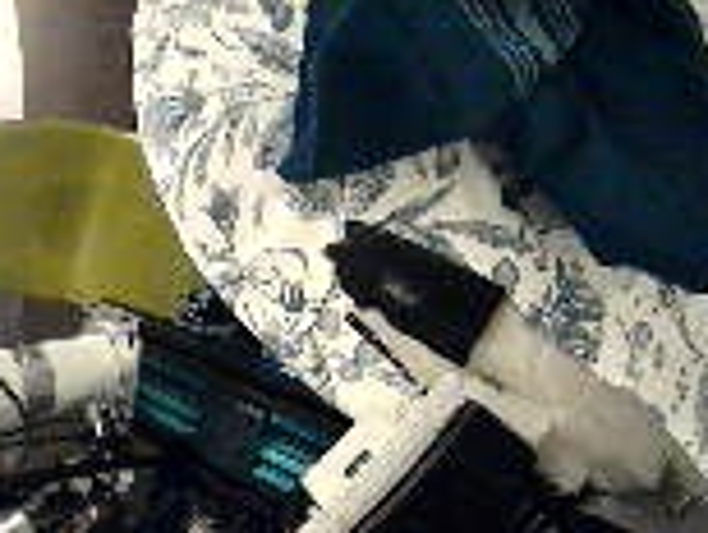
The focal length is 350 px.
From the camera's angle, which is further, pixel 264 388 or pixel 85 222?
pixel 85 222

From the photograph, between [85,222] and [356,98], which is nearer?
[356,98]

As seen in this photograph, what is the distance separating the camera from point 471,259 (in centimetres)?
27.8

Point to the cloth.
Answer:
[521,62]

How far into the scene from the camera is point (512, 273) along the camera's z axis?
0.888 ft

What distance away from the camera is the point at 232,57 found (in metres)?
0.326

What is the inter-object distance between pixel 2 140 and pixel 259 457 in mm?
852

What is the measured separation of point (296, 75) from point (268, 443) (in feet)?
1.267

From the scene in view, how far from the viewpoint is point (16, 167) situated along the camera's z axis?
554 mm

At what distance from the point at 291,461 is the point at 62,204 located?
0.832 m

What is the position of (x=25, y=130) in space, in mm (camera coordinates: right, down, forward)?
(-676, -366, 546)

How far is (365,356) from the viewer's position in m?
0.288

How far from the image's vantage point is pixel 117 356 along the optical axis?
1.282 ft

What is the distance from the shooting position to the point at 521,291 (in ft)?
0.881

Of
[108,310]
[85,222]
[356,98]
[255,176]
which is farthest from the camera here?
[85,222]

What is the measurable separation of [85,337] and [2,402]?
0.538ft

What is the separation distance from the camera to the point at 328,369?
29.2 centimetres

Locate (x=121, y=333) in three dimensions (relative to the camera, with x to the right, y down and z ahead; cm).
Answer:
(-31.2, 8.3, 40.2)
